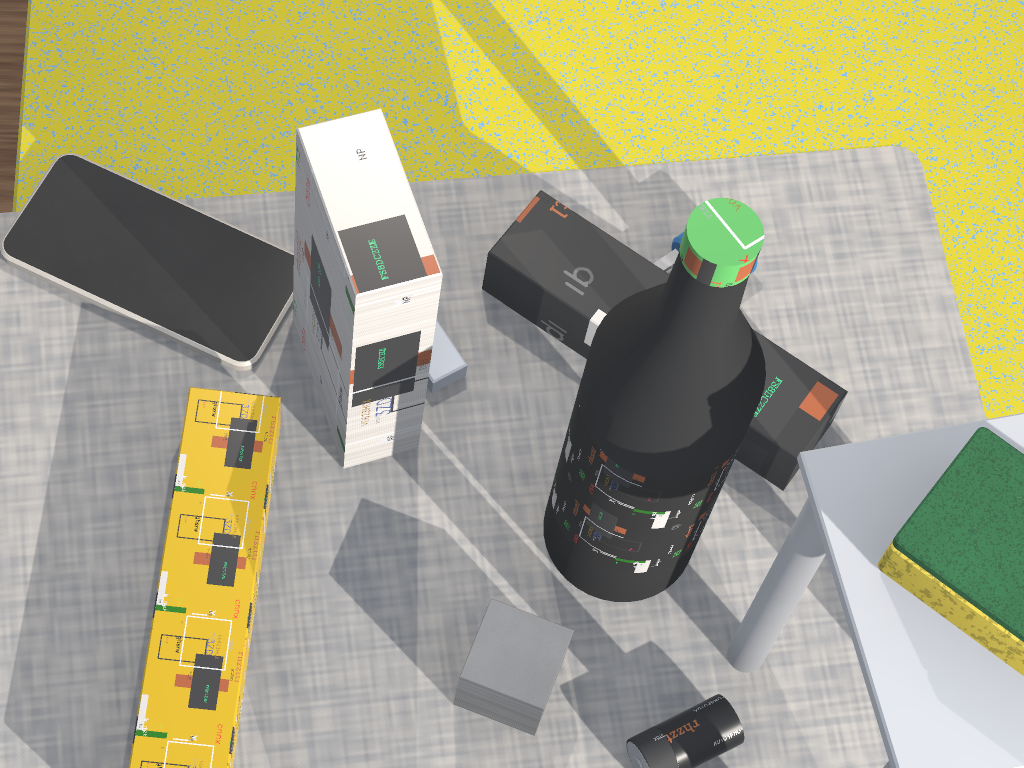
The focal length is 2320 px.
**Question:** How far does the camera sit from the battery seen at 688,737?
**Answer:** 108.2 centimetres.

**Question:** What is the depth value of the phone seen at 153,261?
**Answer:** 118.5 centimetres.

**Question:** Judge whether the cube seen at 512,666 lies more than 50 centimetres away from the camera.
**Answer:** Yes.

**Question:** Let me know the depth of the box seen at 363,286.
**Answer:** 99.1 centimetres.

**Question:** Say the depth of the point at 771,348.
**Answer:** 116.0 centimetres.

